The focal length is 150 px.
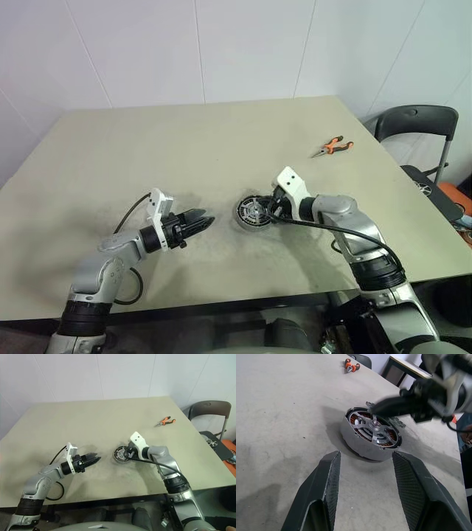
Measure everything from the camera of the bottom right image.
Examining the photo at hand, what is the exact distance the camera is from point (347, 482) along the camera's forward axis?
0.507 feet

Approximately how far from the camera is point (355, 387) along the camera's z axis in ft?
1.262

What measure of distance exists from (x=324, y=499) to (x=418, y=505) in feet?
0.140

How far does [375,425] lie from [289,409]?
124 mm

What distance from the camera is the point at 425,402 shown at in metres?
0.206

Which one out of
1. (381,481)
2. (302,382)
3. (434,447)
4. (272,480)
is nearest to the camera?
(272,480)

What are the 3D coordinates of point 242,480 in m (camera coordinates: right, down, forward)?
(-0.088, 0.030, 0.114)

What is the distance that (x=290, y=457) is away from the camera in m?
0.148

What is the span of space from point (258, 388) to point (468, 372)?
0.277m

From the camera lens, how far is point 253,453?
13.4 cm

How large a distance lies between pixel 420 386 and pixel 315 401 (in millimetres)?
166

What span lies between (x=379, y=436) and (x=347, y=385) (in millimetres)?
223

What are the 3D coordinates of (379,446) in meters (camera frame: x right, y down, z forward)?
(0.032, 0.004, 0.179)

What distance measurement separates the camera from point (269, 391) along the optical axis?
21.4cm

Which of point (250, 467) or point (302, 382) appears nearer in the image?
point (250, 467)

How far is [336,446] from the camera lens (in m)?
0.190

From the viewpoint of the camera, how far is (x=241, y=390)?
0.191 metres

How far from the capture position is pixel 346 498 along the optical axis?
140mm

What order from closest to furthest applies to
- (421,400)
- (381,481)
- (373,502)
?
(373,502)
(381,481)
(421,400)

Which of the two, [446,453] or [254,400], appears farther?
[446,453]

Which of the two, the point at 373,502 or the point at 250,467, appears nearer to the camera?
the point at 250,467

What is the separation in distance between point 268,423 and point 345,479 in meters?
0.111

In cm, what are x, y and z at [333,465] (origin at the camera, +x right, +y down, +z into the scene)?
(-1.1, 1.3, 8.5)
